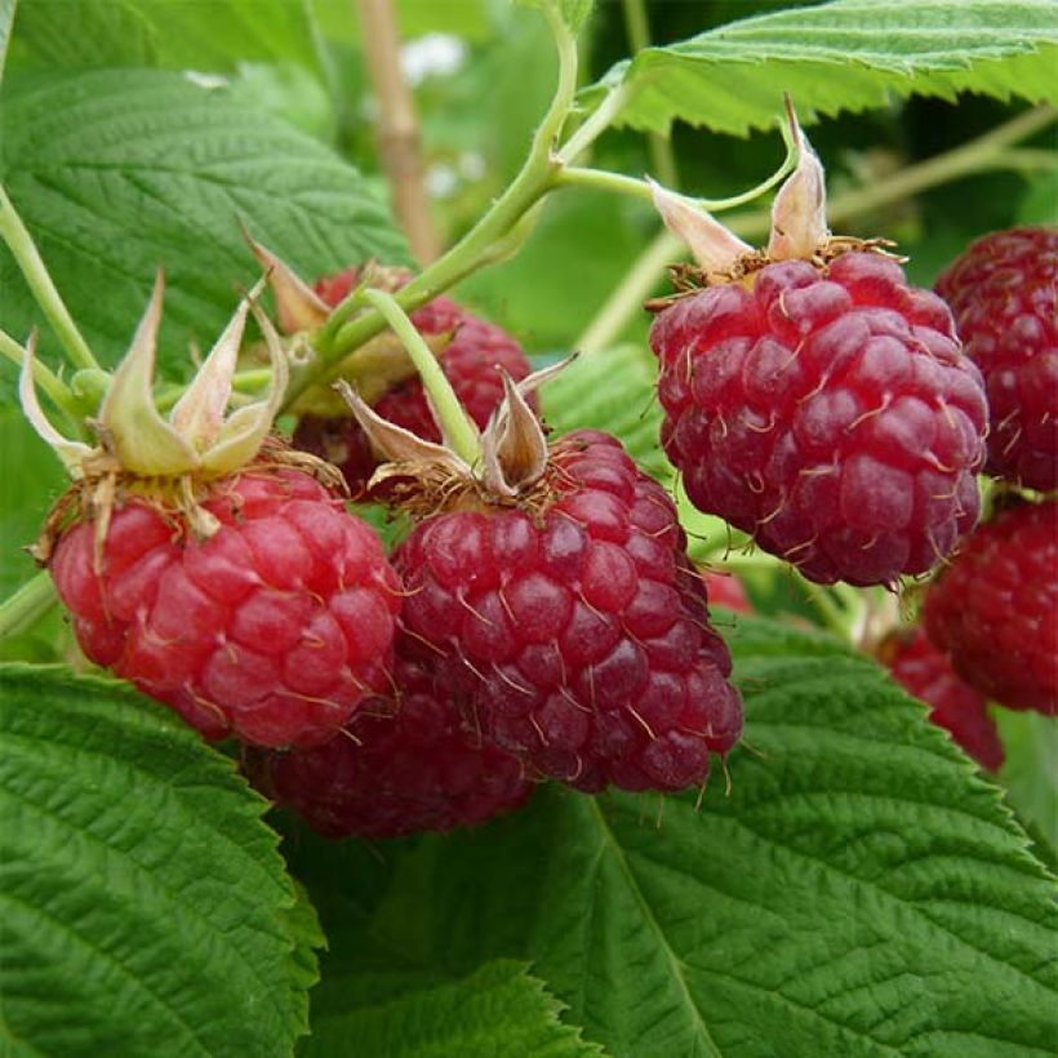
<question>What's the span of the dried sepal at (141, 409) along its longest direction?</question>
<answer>1.1 cm</answer>
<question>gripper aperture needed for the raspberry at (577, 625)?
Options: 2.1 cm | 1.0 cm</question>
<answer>2.1 cm</answer>
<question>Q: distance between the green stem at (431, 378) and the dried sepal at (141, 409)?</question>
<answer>2.0 cm</answer>
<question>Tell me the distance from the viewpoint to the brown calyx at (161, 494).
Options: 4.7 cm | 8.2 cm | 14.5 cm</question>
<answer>14.5 cm</answer>
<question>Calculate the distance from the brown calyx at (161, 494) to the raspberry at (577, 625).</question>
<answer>2.5 cm</answer>
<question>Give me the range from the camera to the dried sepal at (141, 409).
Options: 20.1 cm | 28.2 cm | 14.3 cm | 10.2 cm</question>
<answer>14.3 cm</answer>
